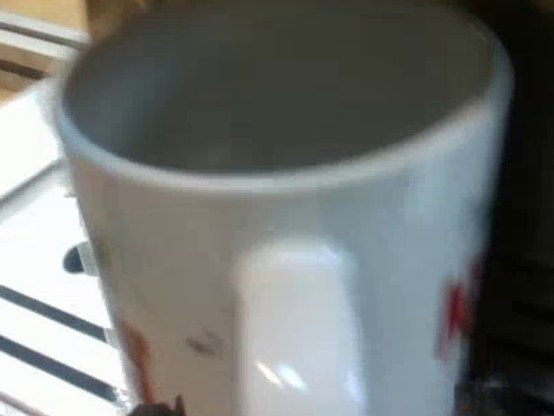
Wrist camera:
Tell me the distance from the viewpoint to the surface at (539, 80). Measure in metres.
about 0.214 m

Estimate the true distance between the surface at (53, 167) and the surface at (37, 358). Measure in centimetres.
about 10.5 cm

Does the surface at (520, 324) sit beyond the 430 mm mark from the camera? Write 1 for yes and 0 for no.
0

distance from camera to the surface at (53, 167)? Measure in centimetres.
about 31.6 cm

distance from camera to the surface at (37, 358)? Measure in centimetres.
about 22.9 cm

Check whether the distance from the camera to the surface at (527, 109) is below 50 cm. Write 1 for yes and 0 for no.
1

